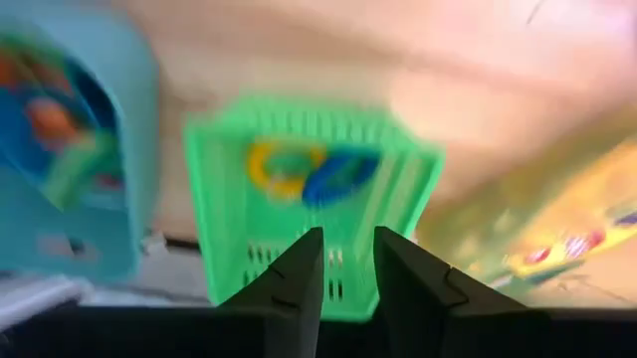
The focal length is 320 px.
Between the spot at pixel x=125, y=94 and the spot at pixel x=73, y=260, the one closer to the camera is the spot at pixel x=125, y=94.
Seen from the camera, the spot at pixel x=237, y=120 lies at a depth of 14.0 centimetres.
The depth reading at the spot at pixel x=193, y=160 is 14.3 centimetres.
